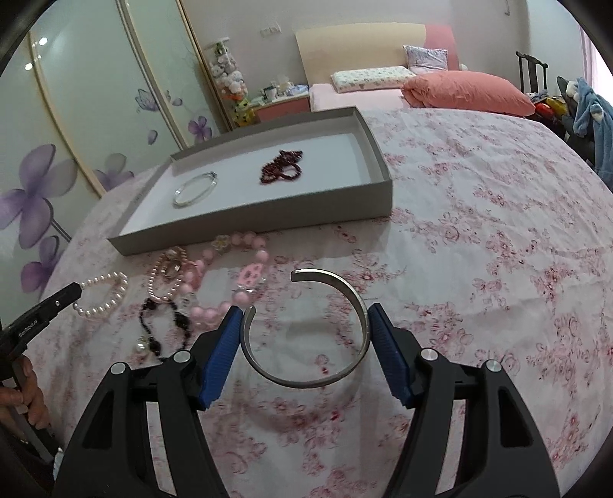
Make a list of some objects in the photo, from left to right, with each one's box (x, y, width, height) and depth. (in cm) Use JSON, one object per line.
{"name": "black bead bracelet", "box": [139, 298, 51, 59], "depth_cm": 15.8}
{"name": "pink bead bracelet", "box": [178, 231, 91, 95], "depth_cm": 16.7}
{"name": "silver bangle", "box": [240, 269, 131, 120], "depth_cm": 13.0}
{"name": "pink nightstand", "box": [254, 93, 56, 29], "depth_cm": 168.5}
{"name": "dark red bead bracelet", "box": [261, 150, 42, 34], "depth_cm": 26.3}
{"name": "white patterned pillow", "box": [331, 66, 85, 27], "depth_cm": 131.7}

